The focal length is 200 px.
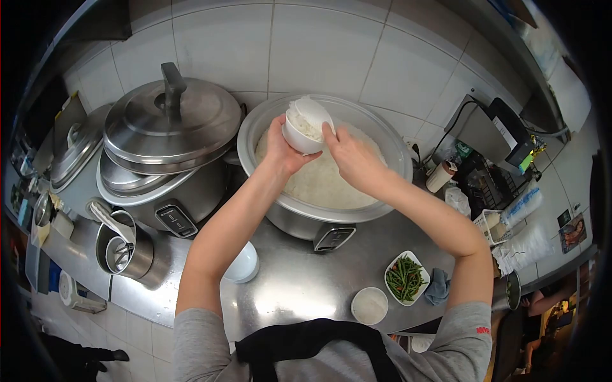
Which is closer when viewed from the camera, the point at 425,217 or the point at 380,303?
the point at 425,217

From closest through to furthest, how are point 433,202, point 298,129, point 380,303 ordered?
point 433,202 < point 298,129 < point 380,303

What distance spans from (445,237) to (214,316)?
0.33 meters

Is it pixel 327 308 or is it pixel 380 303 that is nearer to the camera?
pixel 380 303

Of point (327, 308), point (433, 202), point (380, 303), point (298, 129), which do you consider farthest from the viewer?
point (327, 308)

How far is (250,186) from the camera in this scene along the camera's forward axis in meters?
0.28

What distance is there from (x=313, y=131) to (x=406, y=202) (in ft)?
0.65

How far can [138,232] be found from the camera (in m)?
0.41

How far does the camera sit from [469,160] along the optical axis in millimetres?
662

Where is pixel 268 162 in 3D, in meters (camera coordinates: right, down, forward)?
(-0.058, -0.056, 0.295)

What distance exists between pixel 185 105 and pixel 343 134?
1.246 feet

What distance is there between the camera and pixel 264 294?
480 millimetres

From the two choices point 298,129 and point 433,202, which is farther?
point 298,129

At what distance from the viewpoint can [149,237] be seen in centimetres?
45.5

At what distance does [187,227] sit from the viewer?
43.4 cm

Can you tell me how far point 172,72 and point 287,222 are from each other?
50.8 cm

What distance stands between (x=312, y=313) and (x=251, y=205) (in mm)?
360

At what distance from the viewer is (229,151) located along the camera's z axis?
0.44 meters

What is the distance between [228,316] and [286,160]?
17.07 inches

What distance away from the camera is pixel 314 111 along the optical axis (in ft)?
1.13

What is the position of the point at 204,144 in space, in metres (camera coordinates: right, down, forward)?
(-0.231, -0.124, 0.389)

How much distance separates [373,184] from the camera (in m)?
0.27

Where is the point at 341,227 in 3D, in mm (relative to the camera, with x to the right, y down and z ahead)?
(70, 59, 389)
